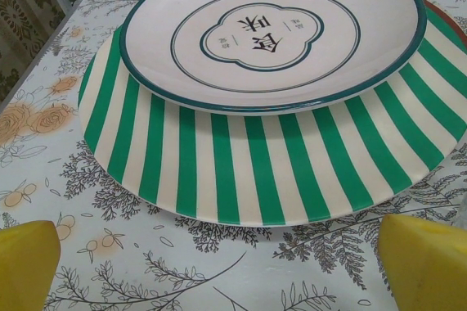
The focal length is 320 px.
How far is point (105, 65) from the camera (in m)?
0.24
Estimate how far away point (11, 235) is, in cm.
8.1
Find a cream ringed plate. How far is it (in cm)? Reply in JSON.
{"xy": [275, 32], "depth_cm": 23.0}
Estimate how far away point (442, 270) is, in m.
0.07
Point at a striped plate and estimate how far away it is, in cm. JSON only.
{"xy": [331, 161], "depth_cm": 15.8}
